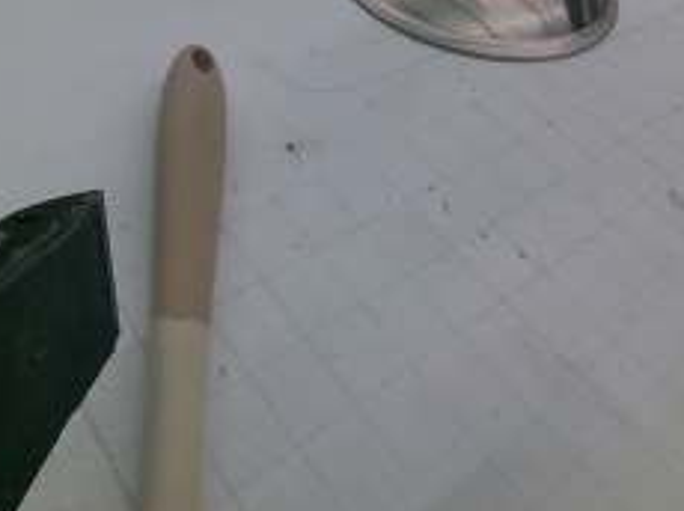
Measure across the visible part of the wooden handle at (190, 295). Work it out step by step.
Actual span ≈ 1.6 cm
Opposite edges: (154, 294), (210, 297)
Span in pixels = sqrt((210 - 154)^2 + (297 - 294)^2) = 56 px
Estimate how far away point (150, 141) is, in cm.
22.9
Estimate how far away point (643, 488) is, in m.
0.168
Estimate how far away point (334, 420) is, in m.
0.171
